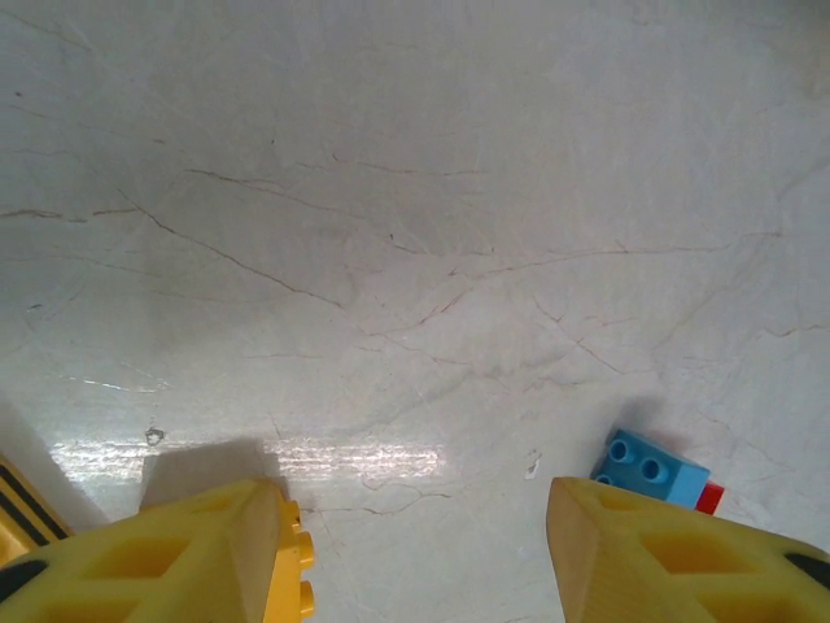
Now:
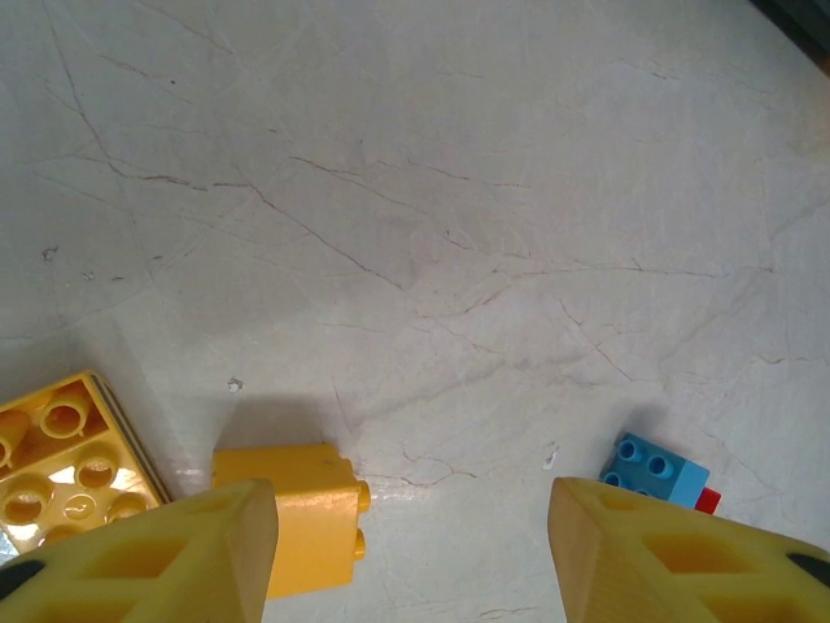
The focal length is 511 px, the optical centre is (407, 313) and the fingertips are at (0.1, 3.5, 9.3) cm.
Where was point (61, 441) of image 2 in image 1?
out of view
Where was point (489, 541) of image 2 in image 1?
[470, 560]
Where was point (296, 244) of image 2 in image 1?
[206, 271]
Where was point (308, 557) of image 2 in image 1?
out of view
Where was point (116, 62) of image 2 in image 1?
out of view
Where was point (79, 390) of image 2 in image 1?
out of view
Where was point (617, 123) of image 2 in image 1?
[590, 85]
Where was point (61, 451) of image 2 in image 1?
out of view
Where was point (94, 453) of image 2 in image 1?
out of view
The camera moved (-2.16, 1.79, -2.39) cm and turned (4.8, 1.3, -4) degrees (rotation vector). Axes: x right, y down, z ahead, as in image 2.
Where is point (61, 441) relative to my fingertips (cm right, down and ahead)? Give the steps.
Same point in image 1: out of view, so can't triangulate
Depth by eye: about 12.4 cm
Right of the camera = (x - centre x) * depth / focal length = (61 - 407) * 12.4 / 511 = -8.4 cm
Down from the camera = (y - centre y) * depth / focal length = (441 - 313) * 12.4 / 511 = 3.1 cm
From the fingertips = (right, down, depth) - fingertips = (-8.4, 3.1, 12.4) - (0.1, 3.5, 9.3) = (-8.5, -0.4, 3.1) cm
Would the fingertips close on that exact spot? no
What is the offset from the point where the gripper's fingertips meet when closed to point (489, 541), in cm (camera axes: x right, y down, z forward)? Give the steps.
Same point in image 1: (470, 560)
Lens distortion: small
With the camera's turn undone = (470, 560) rotated by (-4.8, -1.3, 4) degrees = (441, 618)
Parallax in y = 618 - 541 = 77 px
Pixels from centre = 618 - 313 = 305 px
Depth = (focal length * move down - pixels from centre * move ahead) / parallax = (511 * 1.79 - 305 * (-2.39)) / 77 = (914.69 - (-728.95)) / 77 = 1643.64 / 77 = 21.3 cm
Right of the camera = (x - centre x) * depth / focal length = (489 - 407) * 21.3 / 511 = 3.4 cm
Down from the camera = (y - centre y) * depth / focal length = (541 - 313) * 21.3 / 511 = 9.5 cm
From the fingertips = (right, down, depth) - fingertips = (3.4, 9.5, 21.3) - (0.1, 3.5, 9.3) = (3.3, 6.0, 12.0) cm
Would the fingertips close on that exact spot? no
